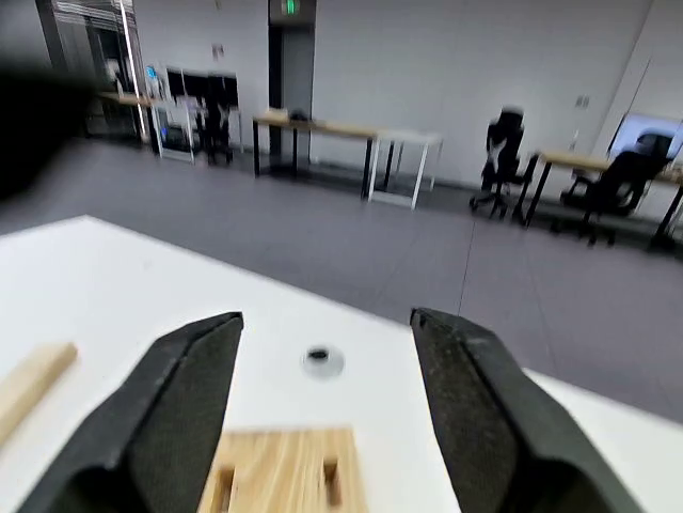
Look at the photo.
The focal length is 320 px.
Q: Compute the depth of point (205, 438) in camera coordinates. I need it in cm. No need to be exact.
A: roughly 8 cm
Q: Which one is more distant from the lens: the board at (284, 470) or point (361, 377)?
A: point (361, 377)
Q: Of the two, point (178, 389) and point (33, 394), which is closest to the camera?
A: point (178, 389)
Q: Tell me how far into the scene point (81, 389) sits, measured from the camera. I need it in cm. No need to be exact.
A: roughly 31 cm
